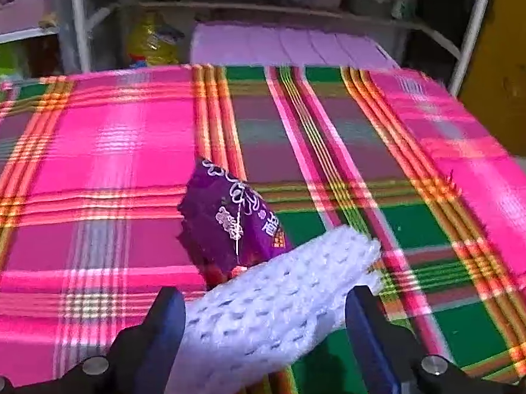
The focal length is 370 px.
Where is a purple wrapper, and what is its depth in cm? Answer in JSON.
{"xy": [227, 218], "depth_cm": 14.7}
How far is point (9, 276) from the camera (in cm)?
15.4
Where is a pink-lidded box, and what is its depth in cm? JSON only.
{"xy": [11, 11], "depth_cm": 63.5}
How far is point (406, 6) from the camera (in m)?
1.025
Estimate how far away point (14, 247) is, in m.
0.169
